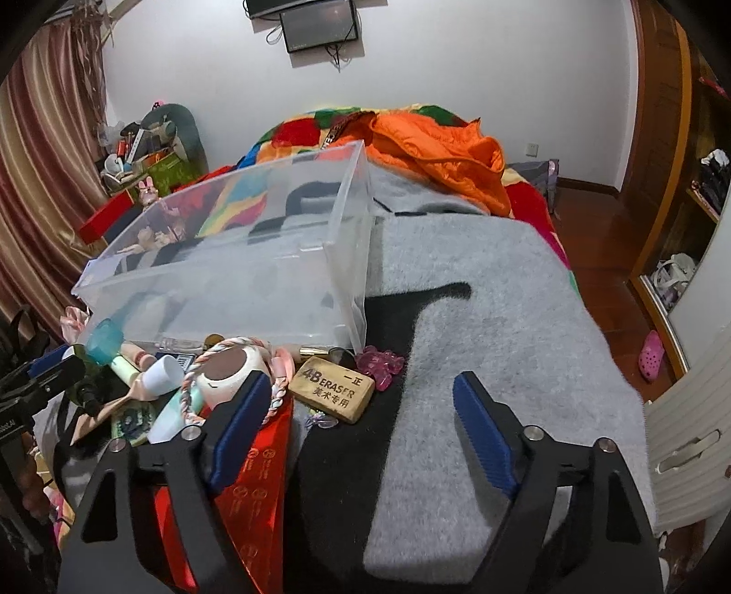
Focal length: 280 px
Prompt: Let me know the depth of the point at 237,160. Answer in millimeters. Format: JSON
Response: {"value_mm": 1653}

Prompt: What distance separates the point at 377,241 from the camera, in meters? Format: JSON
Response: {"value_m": 0.228}

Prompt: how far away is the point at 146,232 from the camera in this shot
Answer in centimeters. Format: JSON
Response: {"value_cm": 25.1}

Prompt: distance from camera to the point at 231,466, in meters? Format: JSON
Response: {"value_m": 0.067}

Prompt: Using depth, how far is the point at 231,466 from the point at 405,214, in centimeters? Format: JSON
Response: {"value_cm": 26.4}

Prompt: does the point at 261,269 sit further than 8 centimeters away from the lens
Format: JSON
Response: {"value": true}

